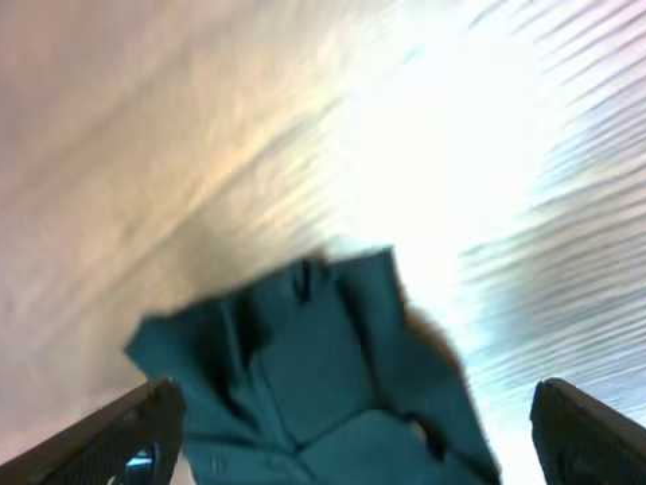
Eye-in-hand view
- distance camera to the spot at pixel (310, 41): 302 mm.
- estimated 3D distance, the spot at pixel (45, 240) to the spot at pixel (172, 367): 228 mm.
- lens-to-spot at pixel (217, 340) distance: 319 mm.
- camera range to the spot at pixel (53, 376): 448 mm.
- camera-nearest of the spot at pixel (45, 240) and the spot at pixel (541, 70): The spot at pixel (541, 70).
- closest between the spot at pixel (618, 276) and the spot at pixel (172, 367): The spot at pixel (618, 276).
